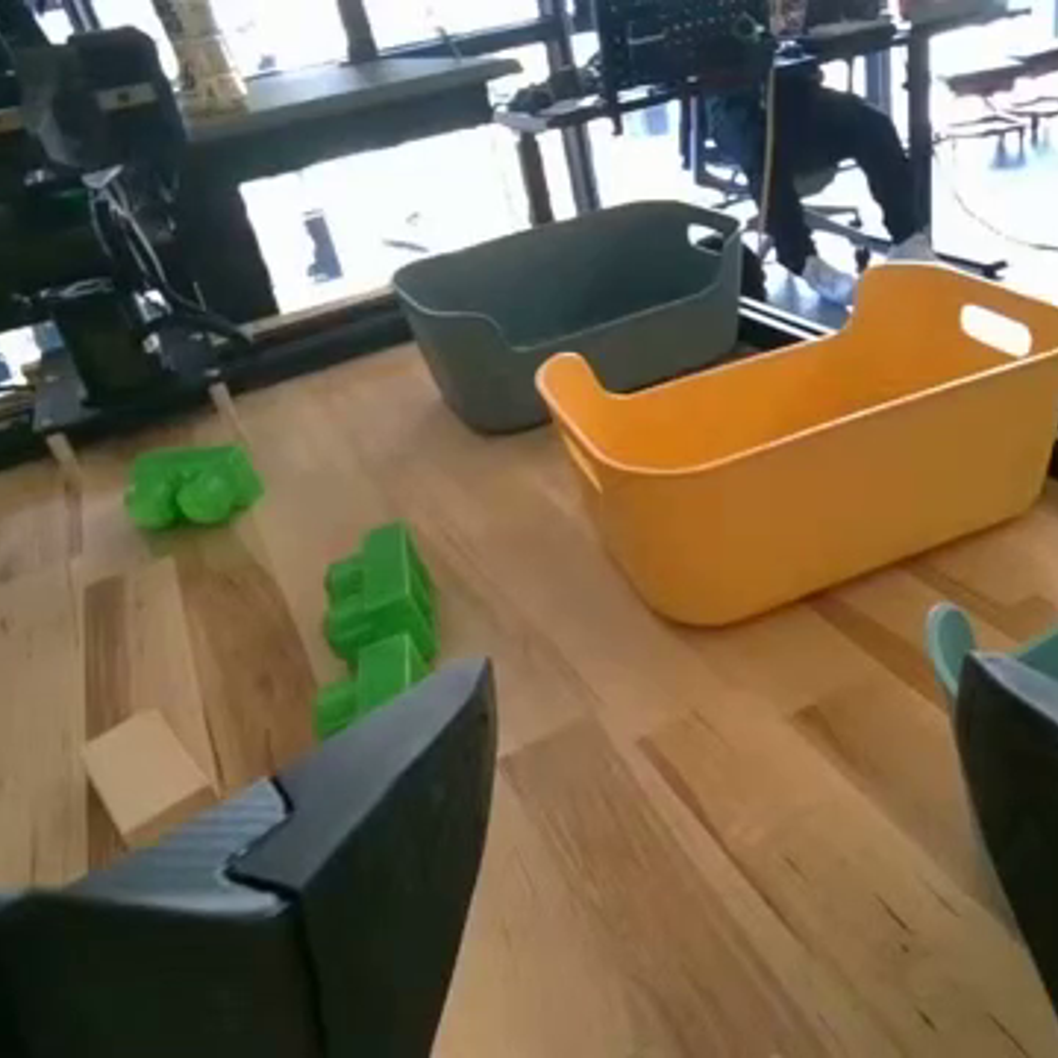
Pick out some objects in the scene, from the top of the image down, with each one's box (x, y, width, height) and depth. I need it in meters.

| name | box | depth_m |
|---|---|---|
| gray plastic basket | [394, 203, 347, 229] | 0.689 |
| green toy block | [123, 447, 141, 85] | 0.507 |
| green toy block | [326, 523, 112, 141] | 0.378 |
| wooden block | [82, 711, 135, 135] | 0.326 |

